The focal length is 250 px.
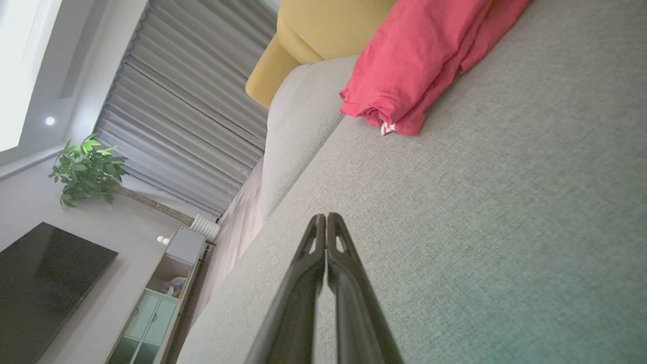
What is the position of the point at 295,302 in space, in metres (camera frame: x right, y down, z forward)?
(-0.007, 0.026, 0.065)

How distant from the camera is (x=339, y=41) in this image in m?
0.859

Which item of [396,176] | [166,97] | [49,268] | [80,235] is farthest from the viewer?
[166,97]

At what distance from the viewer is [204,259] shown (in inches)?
125.47

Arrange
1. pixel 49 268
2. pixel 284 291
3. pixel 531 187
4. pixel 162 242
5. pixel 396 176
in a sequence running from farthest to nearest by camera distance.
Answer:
pixel 162 242 > pixel 49 268 > pixel 396 176 > pixel 531 187 > pixel 284 291

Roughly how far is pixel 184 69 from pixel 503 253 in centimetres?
382.9

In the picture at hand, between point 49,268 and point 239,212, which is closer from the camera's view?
point 49,268

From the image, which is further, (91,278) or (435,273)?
(91,278)

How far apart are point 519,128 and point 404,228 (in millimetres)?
95

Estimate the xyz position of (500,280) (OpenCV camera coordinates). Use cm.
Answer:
(8.8, 3.9, 12.3)

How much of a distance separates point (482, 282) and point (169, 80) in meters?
3.902

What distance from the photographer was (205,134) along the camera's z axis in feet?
11.281

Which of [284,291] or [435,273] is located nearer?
[284,291]

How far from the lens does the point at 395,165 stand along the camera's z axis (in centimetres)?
22.1

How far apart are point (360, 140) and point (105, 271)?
2904mm

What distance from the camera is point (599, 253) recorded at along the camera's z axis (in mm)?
99

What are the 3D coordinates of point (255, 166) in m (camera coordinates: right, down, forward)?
(-1.042, -0.540, 3.757)

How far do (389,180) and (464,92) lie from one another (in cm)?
9.1

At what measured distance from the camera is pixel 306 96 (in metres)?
0.913

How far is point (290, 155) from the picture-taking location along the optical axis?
68.1cm

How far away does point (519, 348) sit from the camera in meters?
0.107

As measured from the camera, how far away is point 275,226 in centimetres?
40.6

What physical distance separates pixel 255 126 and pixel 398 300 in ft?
12.063
